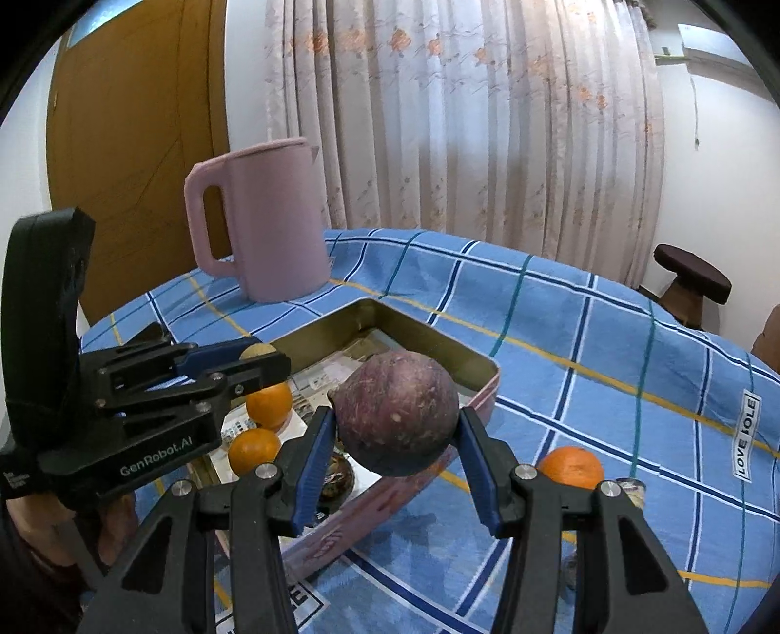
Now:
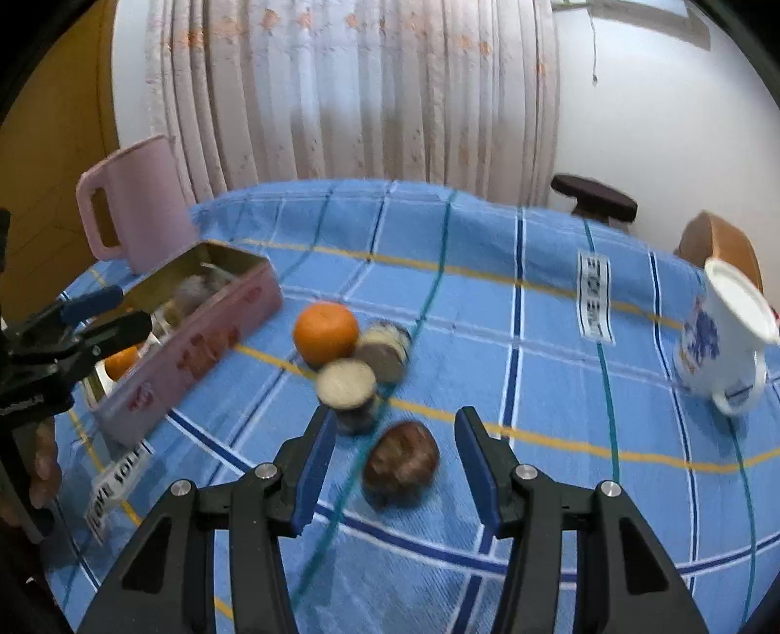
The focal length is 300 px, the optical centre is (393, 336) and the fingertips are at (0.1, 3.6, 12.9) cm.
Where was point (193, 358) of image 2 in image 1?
[399, 495]
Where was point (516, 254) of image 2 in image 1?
[702, 387]
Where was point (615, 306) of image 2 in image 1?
[755, 444]
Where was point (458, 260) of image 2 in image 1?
[654, 386]
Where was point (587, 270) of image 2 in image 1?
[746, 409]
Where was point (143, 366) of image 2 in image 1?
[340, 516]
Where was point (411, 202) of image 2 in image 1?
[614, 306]
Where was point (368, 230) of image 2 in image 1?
[571, 332]
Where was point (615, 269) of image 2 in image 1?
[763, 408]
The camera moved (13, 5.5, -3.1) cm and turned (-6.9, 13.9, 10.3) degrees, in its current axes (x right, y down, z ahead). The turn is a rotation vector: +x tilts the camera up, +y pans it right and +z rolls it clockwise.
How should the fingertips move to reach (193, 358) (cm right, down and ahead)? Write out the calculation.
Match in image 1: (399, 495)
Lens distortion: too large to triangulate
Estimated depth ≈ 18.8 cm
Right of the camera ≈ -15.0 cm
Down from the camera ≈ 1.7 cm
From the fingertips = (right, down, depth) - fingertips = (-15.0, 1.7, 18.8) - (0.1, 3.6, 12.9) = (-15.1, -1.9, 5.9) cm
Between the fingers? no
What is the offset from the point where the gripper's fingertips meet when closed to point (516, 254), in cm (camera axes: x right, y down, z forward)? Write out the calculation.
Match in image 1: (702, 387)
Lens distortion: too large to triangulate
Estimated depth ≈ 26.3 cm
Right of the camera ≈ 11.8 cm
Down from the camera ≈ -7.8 cm
From the fingertips = (right, down, depth) - fingertips = (11.8, -7.8, 26.3) - (0.1, 3.6, 12.9) = (11.7, -11.4, 13.4) cm
Between the fingers? no
